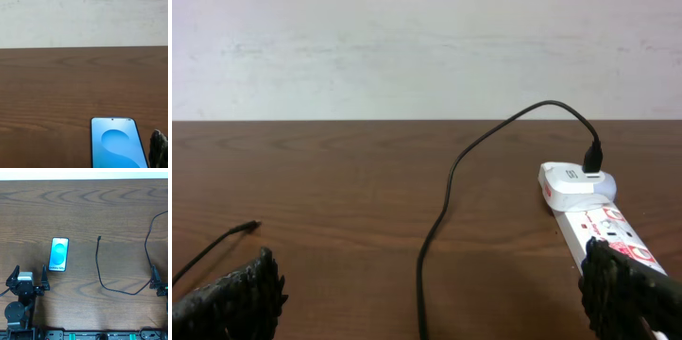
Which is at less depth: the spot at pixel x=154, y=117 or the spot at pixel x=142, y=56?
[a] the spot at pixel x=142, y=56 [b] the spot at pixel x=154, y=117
[b]
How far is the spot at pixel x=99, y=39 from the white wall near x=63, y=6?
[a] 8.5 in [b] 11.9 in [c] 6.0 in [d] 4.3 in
[c]
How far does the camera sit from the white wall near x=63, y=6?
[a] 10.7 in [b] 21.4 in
[b]
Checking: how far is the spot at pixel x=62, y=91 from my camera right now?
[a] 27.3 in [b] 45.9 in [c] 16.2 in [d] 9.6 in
[c]
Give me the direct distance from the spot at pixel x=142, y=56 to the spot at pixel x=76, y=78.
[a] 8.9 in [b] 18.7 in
[a]
